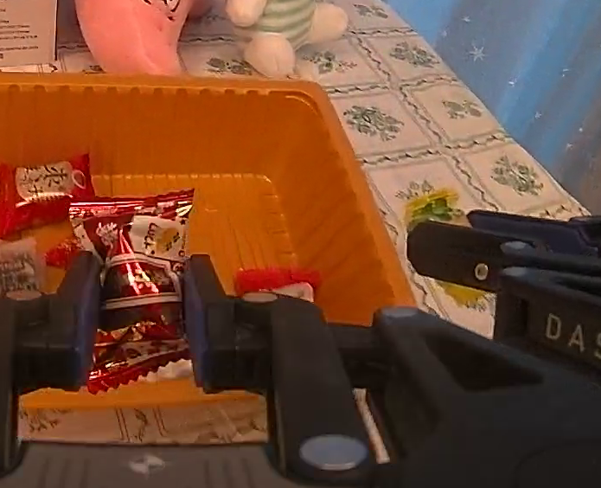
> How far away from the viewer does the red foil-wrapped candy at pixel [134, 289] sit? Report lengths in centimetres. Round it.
15
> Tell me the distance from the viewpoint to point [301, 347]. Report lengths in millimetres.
91
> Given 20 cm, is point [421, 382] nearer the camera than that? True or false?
True.
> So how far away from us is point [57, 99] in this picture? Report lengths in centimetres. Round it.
36
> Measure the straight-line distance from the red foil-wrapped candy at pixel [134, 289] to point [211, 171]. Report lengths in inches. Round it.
12
